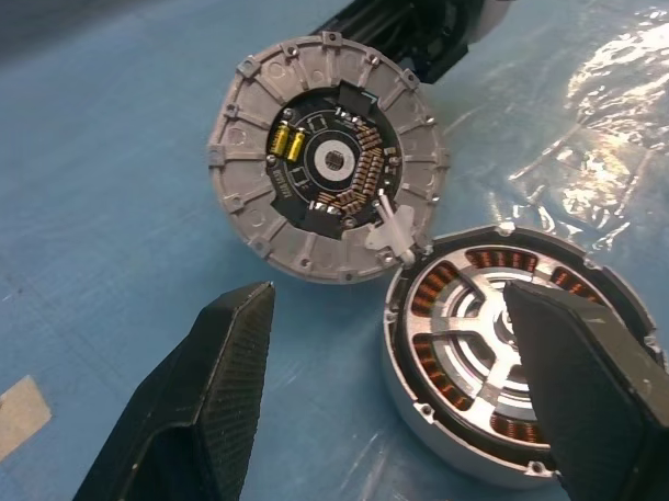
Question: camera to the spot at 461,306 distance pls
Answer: 0.158m.

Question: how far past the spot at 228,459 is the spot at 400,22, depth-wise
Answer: 0.121m.

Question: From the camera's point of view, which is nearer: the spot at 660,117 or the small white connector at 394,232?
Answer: The small white connector at 394,232.

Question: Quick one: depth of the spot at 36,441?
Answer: 0.163m.

